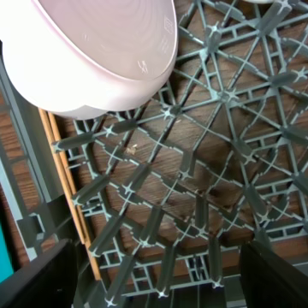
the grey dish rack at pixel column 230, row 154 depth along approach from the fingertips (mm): 207
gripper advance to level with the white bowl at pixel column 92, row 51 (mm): 100
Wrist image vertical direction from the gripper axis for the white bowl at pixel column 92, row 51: up
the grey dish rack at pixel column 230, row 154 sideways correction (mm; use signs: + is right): 78
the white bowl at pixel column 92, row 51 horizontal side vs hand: left
